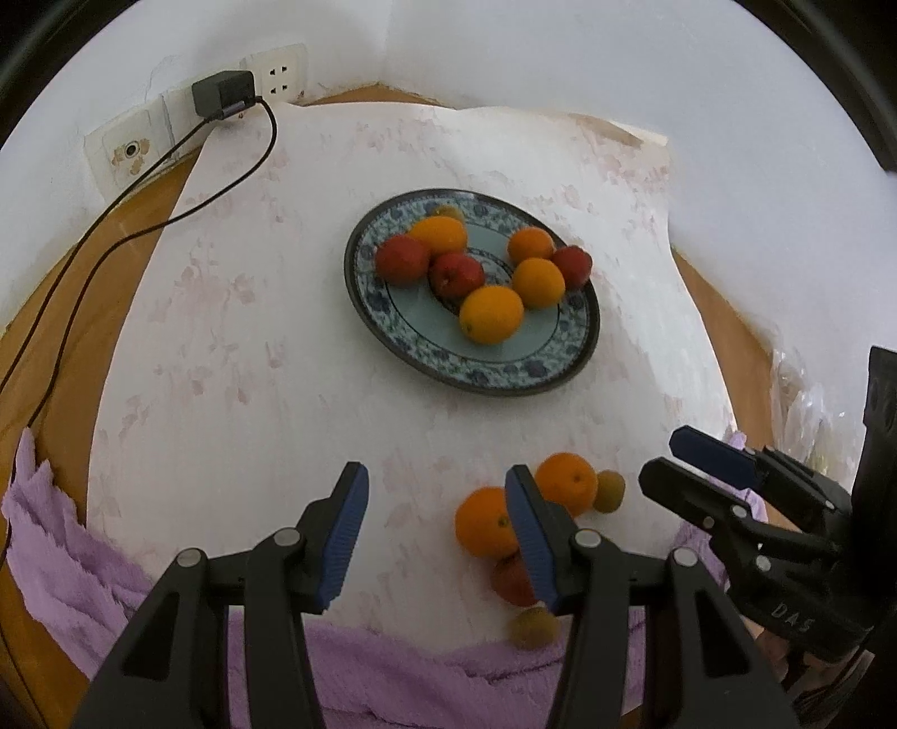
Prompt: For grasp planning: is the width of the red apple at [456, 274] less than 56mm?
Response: Yes.

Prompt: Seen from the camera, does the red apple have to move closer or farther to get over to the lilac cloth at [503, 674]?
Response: Closer.

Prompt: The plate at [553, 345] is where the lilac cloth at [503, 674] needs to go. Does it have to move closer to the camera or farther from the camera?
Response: Farther.

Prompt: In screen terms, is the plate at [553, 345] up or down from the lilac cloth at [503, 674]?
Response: Up.

